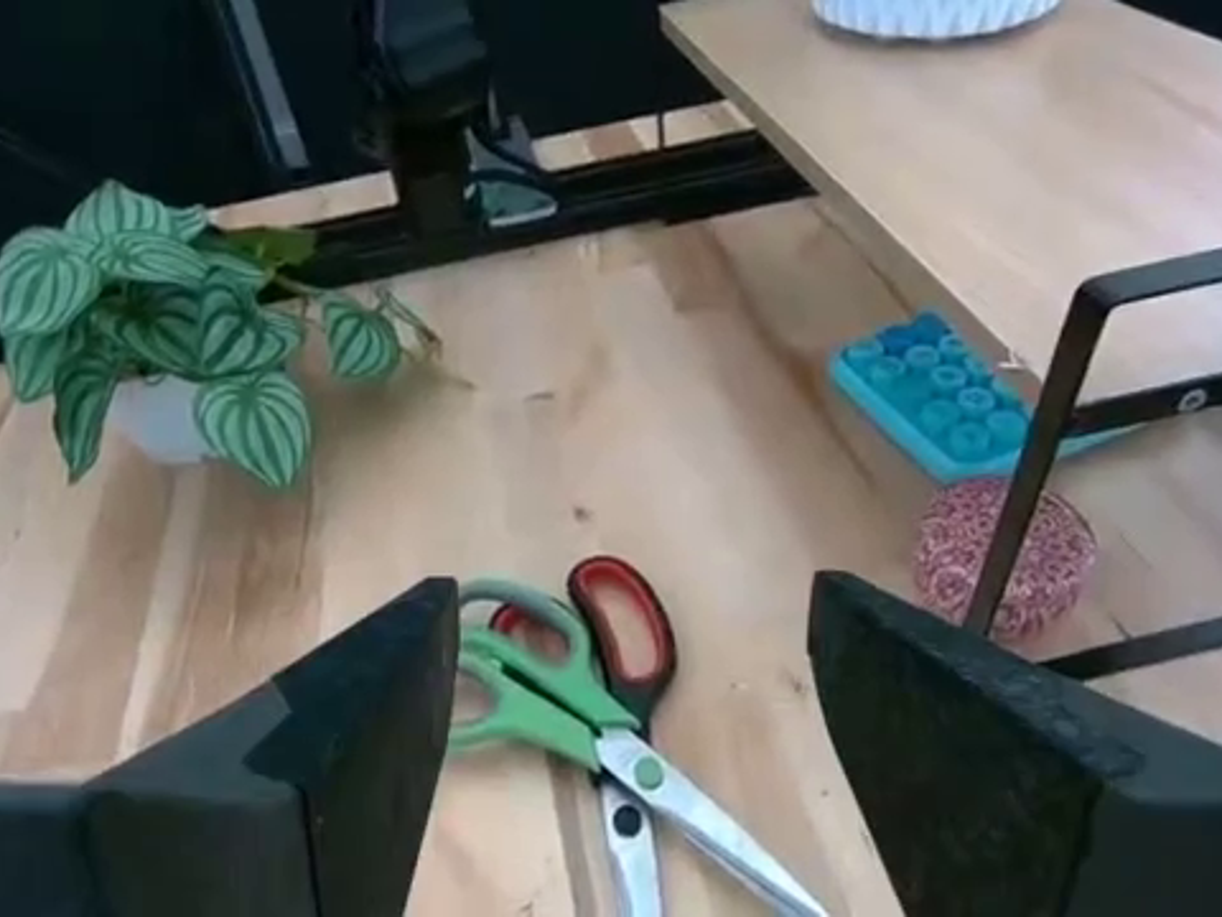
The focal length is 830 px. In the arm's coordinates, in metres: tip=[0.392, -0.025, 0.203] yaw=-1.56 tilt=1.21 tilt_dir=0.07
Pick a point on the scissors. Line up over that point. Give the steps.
Scissors: at (558, 711)
Going straight down, the gripper lands: below the image
Error right in the image ≈ -0.039 m
Error up in the image ≈ 0.102 m
Image right, in the arm's axes = (cos(yaw), sin(yaw)) = (cos(-1.56), sin(-1.56)) = (0.011, -1.000)
Image up, in the arm's axes = (-sin(yaw), cos(yaw)) = (1.000, 0.011)
Move = error right · image right + error up · image up = -0.039 · (0.011, -1.000) + 0.102 · (1.000, 0.011) = (0.102, 0.040) m
Target = tip + move = (0.392, -0.025) + (0.102, 0.040) = (0.494, 0.015) m
Length of the move = √(0.102² + 0.040²) = 0.110 m
Lined up already (within 0.02 m)? 0.110 ≥ 0.02, so no
